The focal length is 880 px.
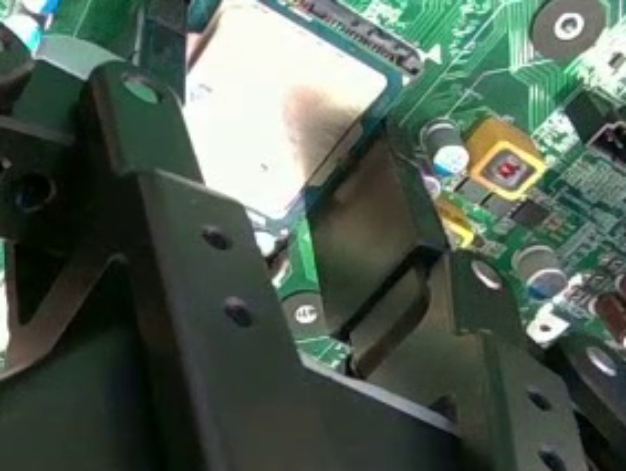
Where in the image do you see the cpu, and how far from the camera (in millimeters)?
(275, 96), 147 millimeters

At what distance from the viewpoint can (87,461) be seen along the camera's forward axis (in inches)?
2.67

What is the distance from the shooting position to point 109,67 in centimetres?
11.3

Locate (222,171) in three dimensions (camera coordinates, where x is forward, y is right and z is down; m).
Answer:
(0.153, -0.016, -0.011)

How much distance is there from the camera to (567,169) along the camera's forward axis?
17.0 cm

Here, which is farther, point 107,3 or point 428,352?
point 107,3

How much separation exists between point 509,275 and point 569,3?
0.190 ft

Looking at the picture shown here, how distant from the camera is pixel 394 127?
6.07 inches

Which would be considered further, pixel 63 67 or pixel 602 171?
pixel 602 171

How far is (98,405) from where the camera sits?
2.86 inches

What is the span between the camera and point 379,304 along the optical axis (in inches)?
5.33

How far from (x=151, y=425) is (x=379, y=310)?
0.065 m

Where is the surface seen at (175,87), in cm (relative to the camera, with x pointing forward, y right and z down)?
(12.2, -1.9, -2.1)

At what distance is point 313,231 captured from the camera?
0.159m

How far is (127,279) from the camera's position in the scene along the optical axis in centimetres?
8.7

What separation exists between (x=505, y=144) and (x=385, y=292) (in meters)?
0.039

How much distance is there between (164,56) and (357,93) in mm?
36

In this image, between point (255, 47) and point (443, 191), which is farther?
point (443, 191)
